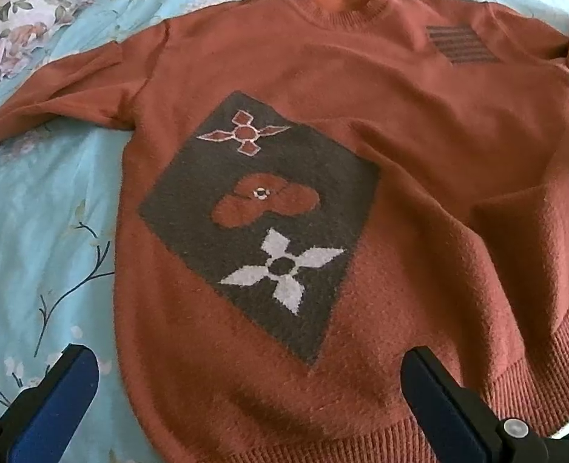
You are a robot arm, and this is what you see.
| depth gap the rust-orange sweater at (427, 125) vs the light blue floral sheet at (2, 259) | 7.0 cm. |
| depth gap the point at (54, 44) vs the point at (390, 354) | 24.9 cm. |
| depth gap the point at (35, 54) vs the point at (267, 99) | 10.6 cm. |
| depth gap the point at (500, 14) vs the point at (346, 228) | 17.3 cm. |
| depth reading for the point at (346, 255) | 21.9 cm. |
